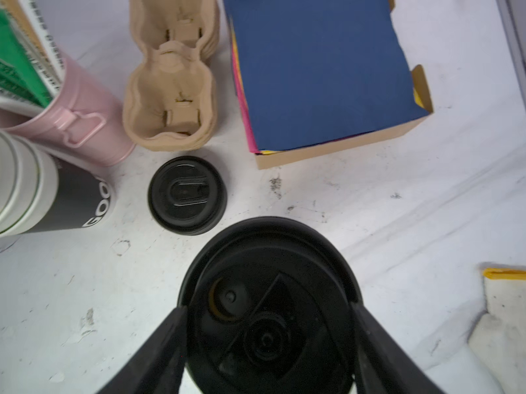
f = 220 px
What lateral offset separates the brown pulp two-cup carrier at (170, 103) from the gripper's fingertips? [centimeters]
Left 13.3 cm.
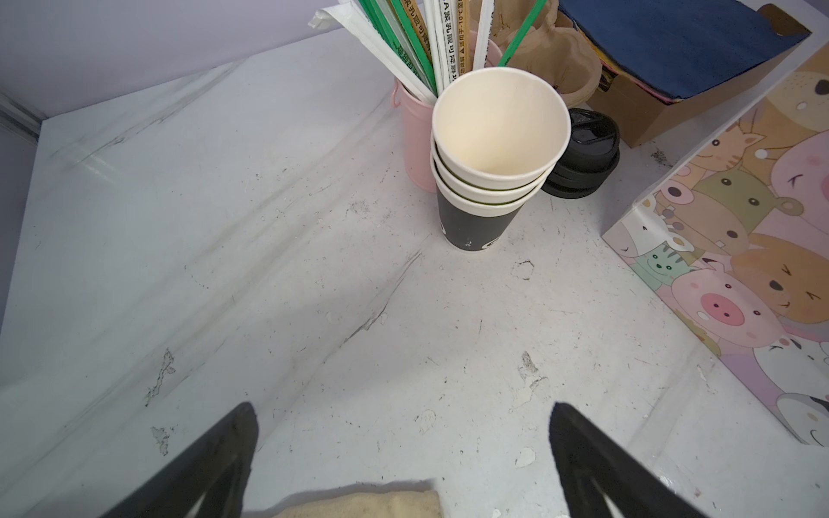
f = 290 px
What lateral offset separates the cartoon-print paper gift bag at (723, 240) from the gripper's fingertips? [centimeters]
Right 22.2 cm.
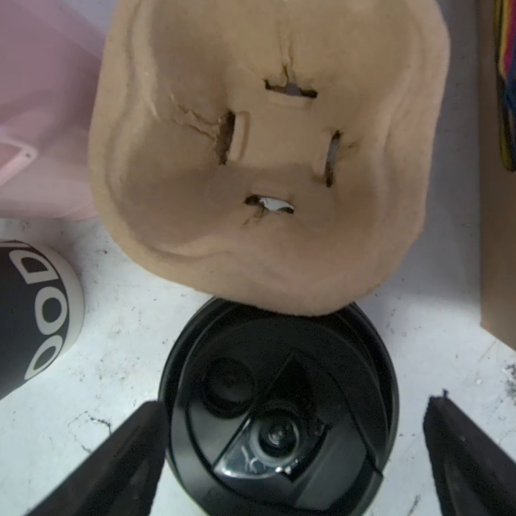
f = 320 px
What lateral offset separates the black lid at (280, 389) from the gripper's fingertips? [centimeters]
Left 0.5 cm.
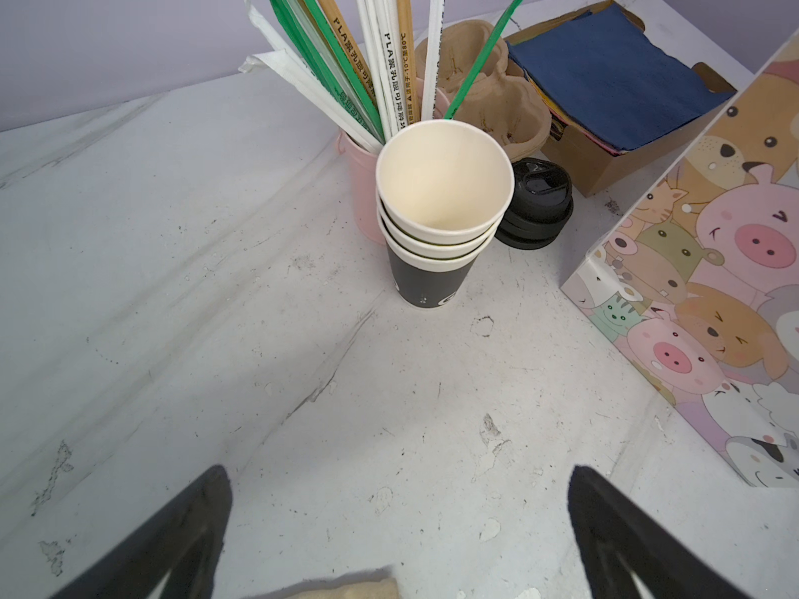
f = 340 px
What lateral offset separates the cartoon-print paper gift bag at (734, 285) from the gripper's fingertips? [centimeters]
Right 20.0 cm.
